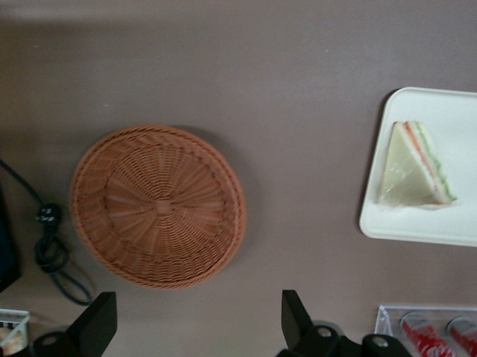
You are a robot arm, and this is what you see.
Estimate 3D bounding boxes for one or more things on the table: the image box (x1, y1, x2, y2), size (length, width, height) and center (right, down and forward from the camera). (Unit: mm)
- brown wicker basket: [72, 126, 246, 289]; [281, 281, 57]; [-130, 51, 505] mm

